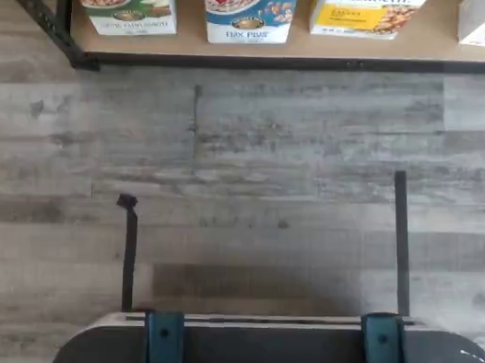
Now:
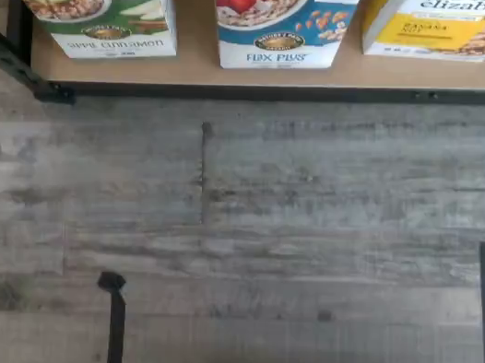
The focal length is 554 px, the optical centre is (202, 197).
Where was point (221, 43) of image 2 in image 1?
[208, 24]
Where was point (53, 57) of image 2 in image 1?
[87, 34]
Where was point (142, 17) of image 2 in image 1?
[154, 5]
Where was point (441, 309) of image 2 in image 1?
[366, 218]
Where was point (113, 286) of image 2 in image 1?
[128, 204]
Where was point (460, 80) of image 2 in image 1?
[377, 52]
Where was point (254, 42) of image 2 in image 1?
[230, 23]
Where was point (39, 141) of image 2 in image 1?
[72, 99]
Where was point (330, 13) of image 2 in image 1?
[280, 3]
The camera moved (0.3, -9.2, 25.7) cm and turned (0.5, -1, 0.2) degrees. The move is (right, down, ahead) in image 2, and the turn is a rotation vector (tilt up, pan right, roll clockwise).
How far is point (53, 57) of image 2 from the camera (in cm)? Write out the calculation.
Same point in image 1: (87, 34)
Lens distortion: small
Corrected for the turn = (87, 34) rotated by (-0.5, 1, -0.2) degrees = (97, 40)
Shift in x = 97 - 53 = 44 px
Pixels from centre = 97 - 202 = -105 px
Depth = (focal length * move right - pixels from centre * move ahead) / shift = (554 * 0.3 - (-105) * 25.7) / 44 = (166.2 - (-2698.5)) / 44 = 2864.7 / 44 = 65.1 cm
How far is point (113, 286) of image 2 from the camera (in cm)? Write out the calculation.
Same point in image 1: (128, 204)
Lens distortion: small
Corrected for the turn = (128, 204) rotated by (-0.5, 1, -0.2) degrees = (138, 209)
Shift in y = 209 - 286 = -77 px
Pixels from centre = 209 - 197 = 12 px
Depth = (focal length * move down - pixels from centre * move ahead) / shift = (554 * (-9.2) - 12 * 25.7) / (-77) = (-5096.8 - 308.4) / (-77) = -5405.2 / (-77) = 70.2 cm
